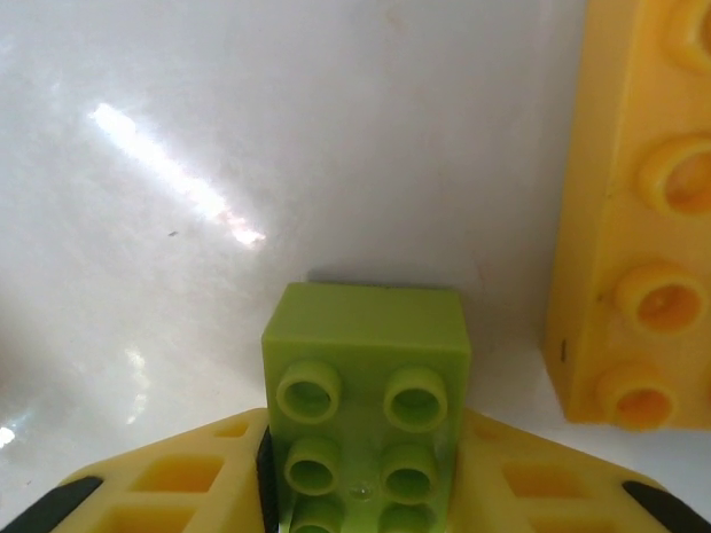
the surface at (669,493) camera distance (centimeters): 6.1
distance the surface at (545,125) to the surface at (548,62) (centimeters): 0.9
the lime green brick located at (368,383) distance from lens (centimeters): 7.2
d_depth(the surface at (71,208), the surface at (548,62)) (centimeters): 2.3
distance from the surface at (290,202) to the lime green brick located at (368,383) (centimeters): 3.5
